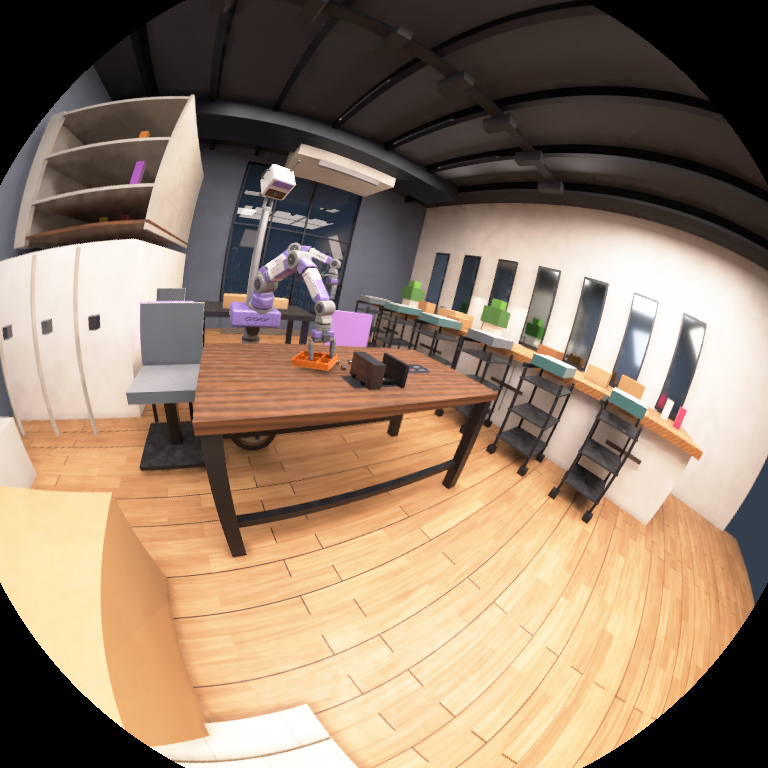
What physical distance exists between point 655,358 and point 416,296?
4.14 m

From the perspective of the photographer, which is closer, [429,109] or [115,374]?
[115,374]

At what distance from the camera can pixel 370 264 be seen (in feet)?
17.74

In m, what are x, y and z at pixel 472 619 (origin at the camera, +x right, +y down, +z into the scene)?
(0.400, 1.063, 0.786)

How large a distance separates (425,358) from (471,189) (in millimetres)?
3910

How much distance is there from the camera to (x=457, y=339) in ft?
10.89

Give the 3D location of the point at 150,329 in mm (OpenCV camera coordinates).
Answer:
(-1435, -335, 1122)

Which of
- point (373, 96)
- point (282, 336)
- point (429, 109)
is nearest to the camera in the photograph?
point (373, 96)

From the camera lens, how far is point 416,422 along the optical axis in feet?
8.35

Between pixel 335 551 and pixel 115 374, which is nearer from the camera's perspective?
pixel 335 551

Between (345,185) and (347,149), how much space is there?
1.16m

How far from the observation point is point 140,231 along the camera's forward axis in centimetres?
135.8

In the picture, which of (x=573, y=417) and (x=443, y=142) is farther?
(x=443, y=142)

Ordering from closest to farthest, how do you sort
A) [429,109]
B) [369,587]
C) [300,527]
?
[369,587]
[300,527]
[429,109]

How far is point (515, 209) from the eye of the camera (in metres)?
3.68

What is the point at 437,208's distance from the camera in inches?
205.45

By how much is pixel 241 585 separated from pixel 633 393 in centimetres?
334.6

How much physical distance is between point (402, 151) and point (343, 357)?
386.7cm

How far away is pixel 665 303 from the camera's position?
1916 mm

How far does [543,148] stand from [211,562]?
4500mm

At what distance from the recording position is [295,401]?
2.751 ft

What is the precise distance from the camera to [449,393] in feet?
4.12

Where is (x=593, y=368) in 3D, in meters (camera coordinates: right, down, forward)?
(2.246, -0.166, 2.161)
